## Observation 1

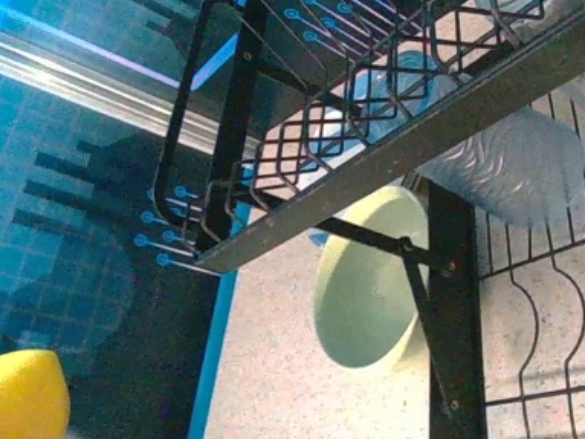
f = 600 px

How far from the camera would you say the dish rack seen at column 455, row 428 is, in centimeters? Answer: 38 centimeters
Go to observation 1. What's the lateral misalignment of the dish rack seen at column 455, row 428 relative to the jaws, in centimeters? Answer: right by 6 centimeters
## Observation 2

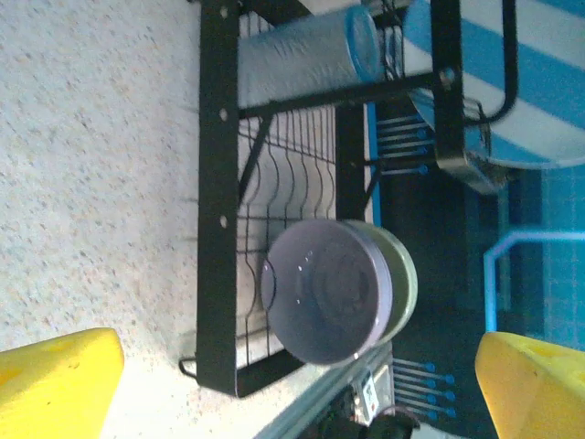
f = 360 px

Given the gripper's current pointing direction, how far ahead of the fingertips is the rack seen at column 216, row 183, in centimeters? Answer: 23 centimeters
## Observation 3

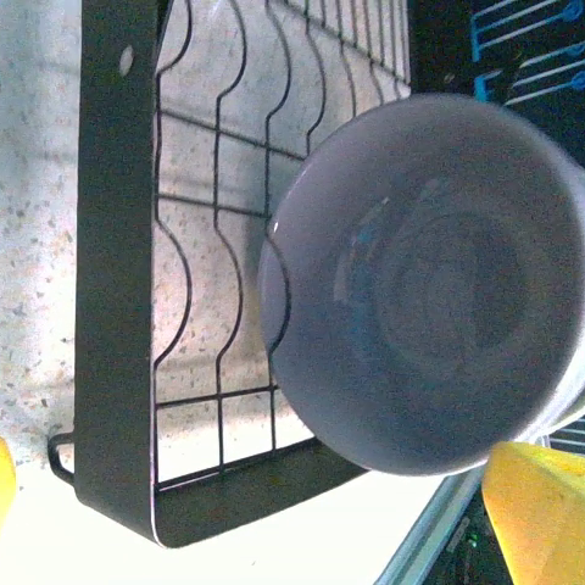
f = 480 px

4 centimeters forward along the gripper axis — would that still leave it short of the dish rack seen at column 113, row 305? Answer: yes
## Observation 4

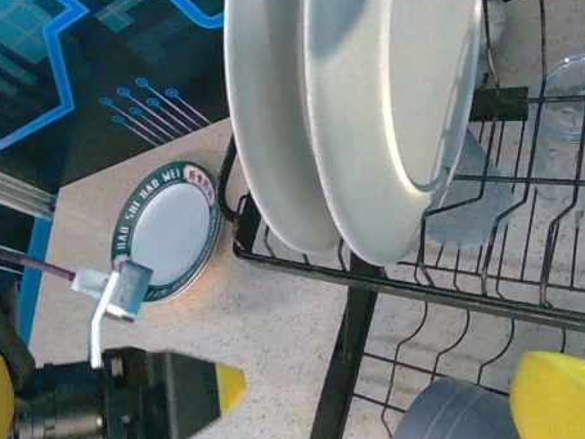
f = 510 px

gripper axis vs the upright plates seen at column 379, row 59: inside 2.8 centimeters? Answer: no
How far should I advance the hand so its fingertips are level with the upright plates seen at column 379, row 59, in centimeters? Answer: 10 centimeters
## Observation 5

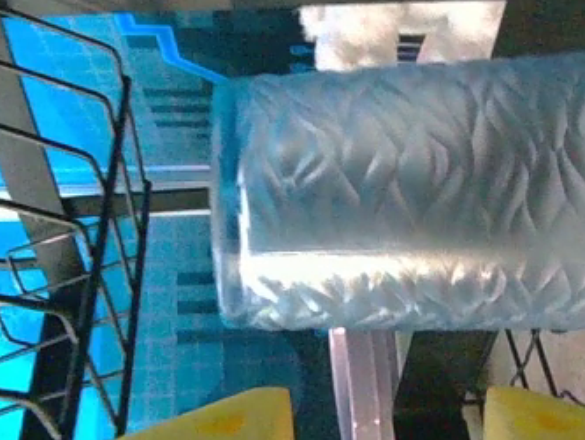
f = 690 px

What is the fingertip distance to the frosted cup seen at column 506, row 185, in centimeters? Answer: 8 centimeters
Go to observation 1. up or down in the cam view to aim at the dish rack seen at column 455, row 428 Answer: down
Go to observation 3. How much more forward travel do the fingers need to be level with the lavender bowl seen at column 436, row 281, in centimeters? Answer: 14 centimeters
